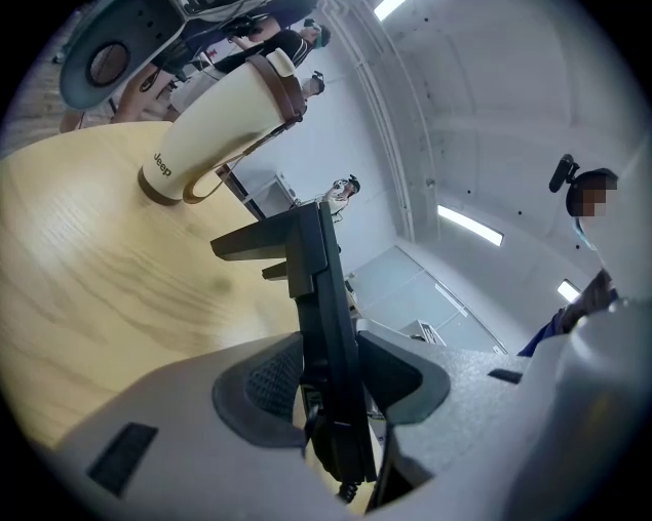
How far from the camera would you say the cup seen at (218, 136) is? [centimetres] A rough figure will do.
10 cm
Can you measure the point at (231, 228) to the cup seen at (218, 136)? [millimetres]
183 mm
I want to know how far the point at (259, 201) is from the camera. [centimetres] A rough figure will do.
254 cm
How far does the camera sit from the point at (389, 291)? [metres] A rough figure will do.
3.11 m
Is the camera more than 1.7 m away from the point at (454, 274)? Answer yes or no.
yes
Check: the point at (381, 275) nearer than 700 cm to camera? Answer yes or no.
yes
